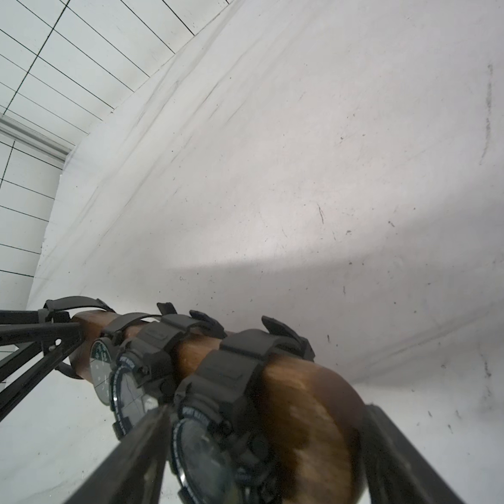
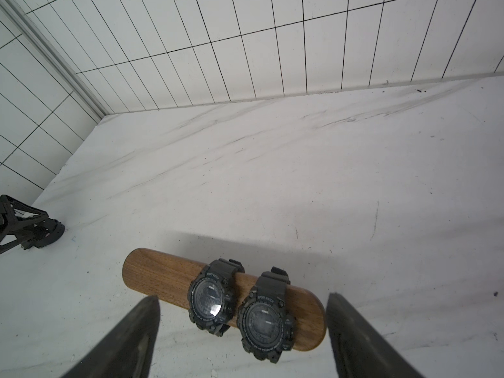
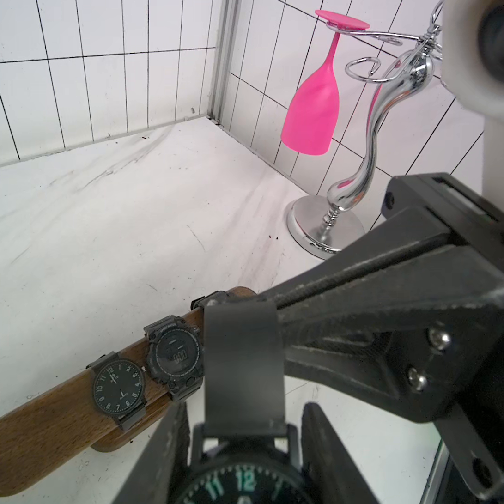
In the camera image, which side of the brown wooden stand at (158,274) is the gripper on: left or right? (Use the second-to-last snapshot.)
Right

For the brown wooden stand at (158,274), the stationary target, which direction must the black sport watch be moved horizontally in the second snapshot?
Left

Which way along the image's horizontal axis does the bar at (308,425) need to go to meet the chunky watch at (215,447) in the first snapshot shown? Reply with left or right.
Left

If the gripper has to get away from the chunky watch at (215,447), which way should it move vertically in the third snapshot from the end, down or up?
Up

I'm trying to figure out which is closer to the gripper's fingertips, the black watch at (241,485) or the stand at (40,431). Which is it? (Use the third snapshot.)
The black watch

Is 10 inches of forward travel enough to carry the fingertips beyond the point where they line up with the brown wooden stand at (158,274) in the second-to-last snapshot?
Yes

